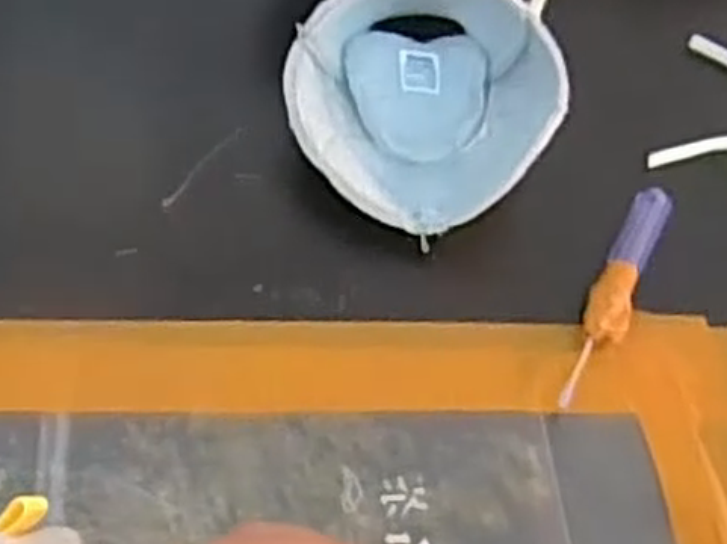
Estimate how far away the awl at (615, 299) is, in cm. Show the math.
Opposite edges: (651, 187), (564, 411)
True size ≈ 10.1 cm
Size in pixels = sqrt((651 - 564)^2 + (411 - 187)^2) = 240 px
Focal length ≈ 1120 px
Distance from the camera = focal length * true size / size in pixels = 1120 * 10.1 / 240 = 47.1 cm
